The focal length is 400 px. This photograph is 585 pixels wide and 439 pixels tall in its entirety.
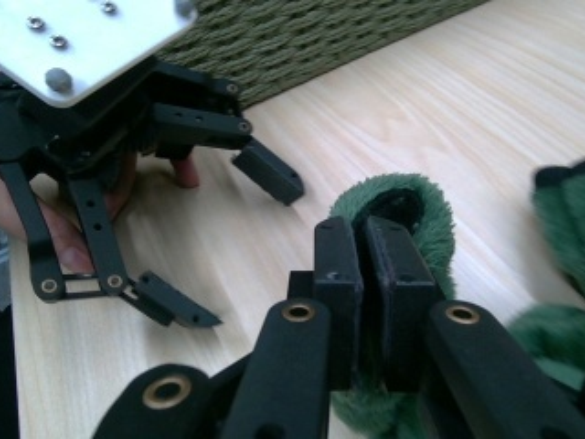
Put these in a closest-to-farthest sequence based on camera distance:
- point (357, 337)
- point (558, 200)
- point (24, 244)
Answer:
point (357, 337)
point (558, 200)
point (24, 244)

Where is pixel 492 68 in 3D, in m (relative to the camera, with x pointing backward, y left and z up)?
(-0.272, -0.142, 0.107)

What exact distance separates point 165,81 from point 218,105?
1.16 inches

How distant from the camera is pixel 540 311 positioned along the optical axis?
5.59 inches

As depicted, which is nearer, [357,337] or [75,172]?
[357,337]

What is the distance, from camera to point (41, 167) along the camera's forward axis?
178mm

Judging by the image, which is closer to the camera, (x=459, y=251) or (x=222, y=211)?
(x=459, y=251)

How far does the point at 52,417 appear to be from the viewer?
0.19m

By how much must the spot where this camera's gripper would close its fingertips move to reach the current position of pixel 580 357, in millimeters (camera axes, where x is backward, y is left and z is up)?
(-3, -72, -36)

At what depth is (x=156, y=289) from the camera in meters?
0.17

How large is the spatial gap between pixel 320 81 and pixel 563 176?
0.619 ft

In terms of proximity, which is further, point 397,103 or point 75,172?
point 397,103

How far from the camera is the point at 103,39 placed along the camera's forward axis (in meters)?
0.13

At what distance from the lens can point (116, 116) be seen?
0.18 metres

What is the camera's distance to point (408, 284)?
0.07m

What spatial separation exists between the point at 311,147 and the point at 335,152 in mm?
17

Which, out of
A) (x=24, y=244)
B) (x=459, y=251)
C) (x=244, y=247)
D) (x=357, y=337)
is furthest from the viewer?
(x=24, y=244)

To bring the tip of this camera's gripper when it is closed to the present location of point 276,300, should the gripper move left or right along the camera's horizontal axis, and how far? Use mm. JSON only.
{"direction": "left", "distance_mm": 23}

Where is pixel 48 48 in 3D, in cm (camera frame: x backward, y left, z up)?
(-12.7, 7.5, 5.3)

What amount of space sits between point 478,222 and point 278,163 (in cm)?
10.9

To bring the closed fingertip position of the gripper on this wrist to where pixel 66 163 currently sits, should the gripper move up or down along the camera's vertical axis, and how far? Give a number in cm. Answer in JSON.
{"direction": "up", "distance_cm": 2.9}

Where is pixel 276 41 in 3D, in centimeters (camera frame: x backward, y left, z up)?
(-27.1, 1.0, 12.1)

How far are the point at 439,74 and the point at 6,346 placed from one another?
37.7 cm

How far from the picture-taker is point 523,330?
132 millimetres

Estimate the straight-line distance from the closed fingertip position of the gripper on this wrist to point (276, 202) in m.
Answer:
0.13

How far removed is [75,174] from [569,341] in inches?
7.74

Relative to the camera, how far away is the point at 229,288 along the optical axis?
0.685ft
